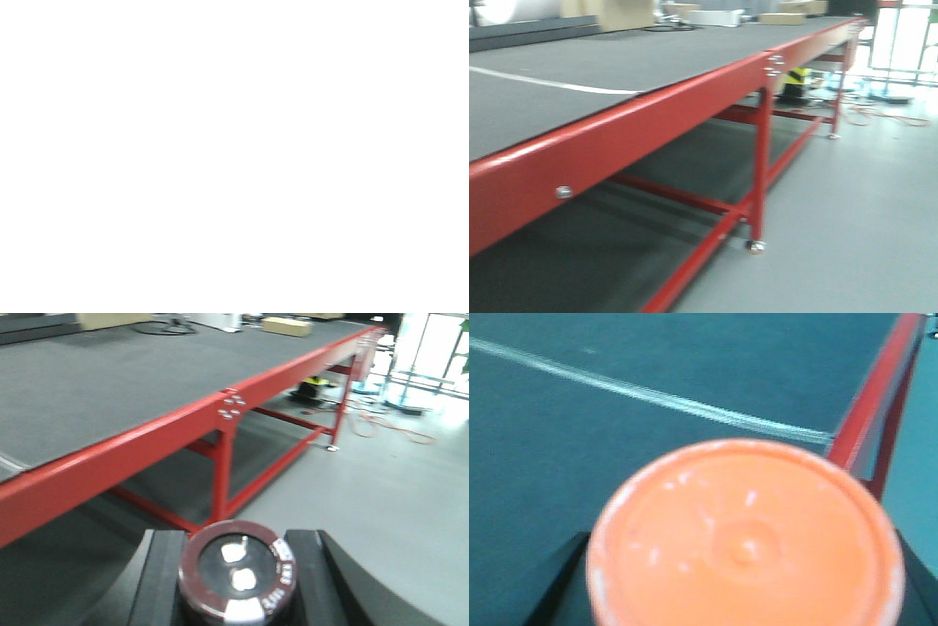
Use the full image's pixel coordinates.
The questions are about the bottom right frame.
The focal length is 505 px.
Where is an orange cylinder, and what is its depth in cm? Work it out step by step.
Position in the image: (743, 554)
Edge pixels: (587, 563), (902, 563)
Apparent size = 902 − 587 = 315 px
Real size ≈ 5.4 cm
Distance = focal length × real size ÷ apparent size = 505 × 5.4 ÷ 315 = 8.7 cm
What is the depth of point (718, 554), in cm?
8.9
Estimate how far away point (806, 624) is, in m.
0.079
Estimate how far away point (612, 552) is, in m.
0.089
